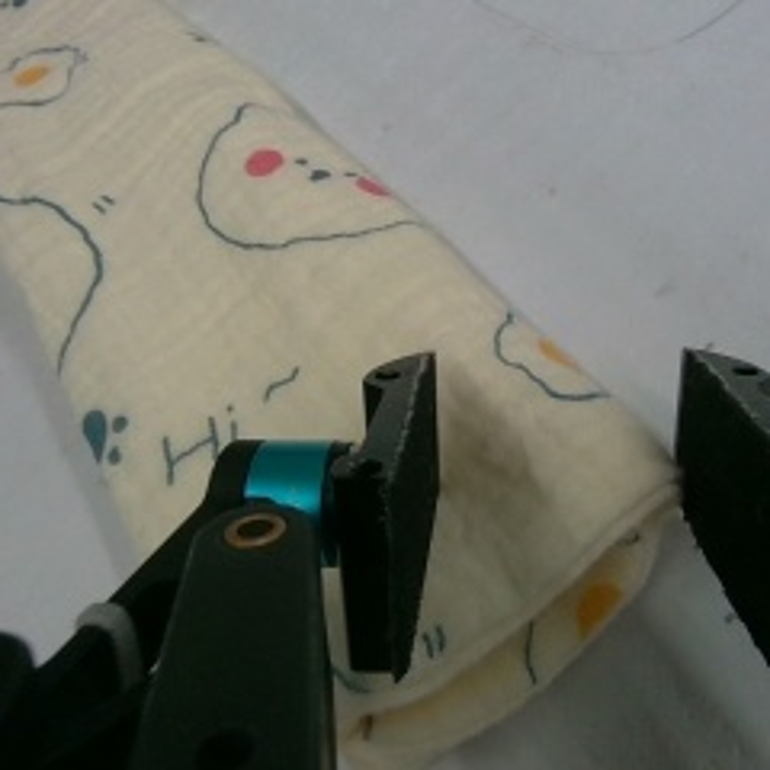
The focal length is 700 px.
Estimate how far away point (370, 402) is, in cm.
8.6
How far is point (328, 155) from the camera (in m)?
0.140
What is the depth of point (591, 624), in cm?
9.7
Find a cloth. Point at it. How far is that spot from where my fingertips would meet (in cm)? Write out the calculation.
Where the fingertips would meet: pixel (542, 425), depth ≈ 11.2 cm
Cloth: pixel (229, 271), depth ≈ 12.5 cm
Forward = object depth − fingertip depth = 12.5 − 11.2 = 1.3 cm
Right of the fingertips ≈ -5.5 cm
Down from the fingertips ≈ -2.7 cm
Straight-line distance = √(forward² + right² + down²) = √(1.3² + (-5.5)² + (-2.7)²) = 6.3 cm
